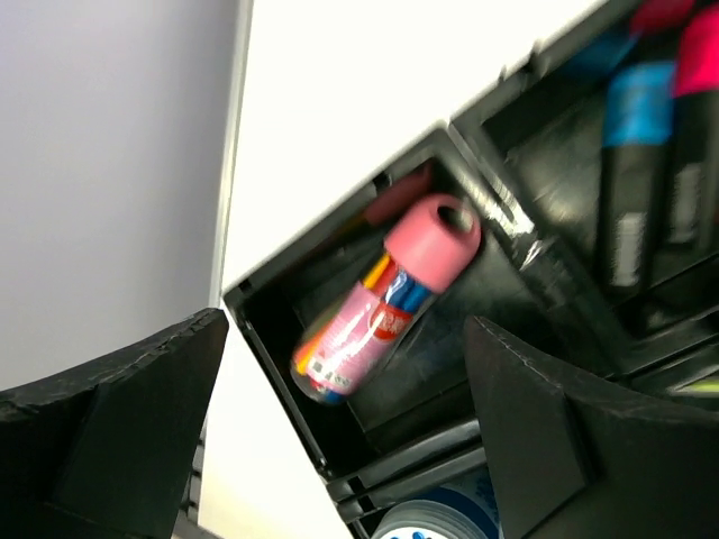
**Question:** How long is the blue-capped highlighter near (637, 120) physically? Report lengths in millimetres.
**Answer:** 108 mm

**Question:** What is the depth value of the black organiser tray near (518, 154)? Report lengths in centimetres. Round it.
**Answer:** 24 cm

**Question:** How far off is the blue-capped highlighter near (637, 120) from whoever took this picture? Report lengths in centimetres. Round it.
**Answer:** 20 cm

